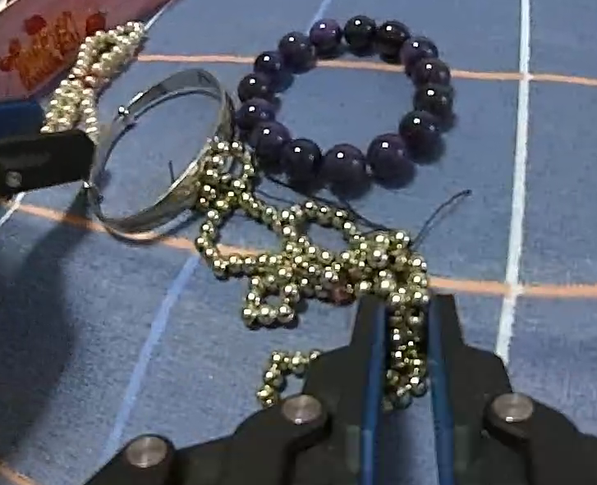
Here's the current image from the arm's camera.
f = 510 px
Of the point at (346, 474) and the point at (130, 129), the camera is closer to the point at (346, 474).
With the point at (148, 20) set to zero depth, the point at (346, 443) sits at -16.4 cm.
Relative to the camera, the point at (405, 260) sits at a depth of 13.0 cm.
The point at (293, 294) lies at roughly 13.6 cm from the camera.
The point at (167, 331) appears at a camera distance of 13.9 cm.
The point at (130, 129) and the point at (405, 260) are 12.4 cm apart.
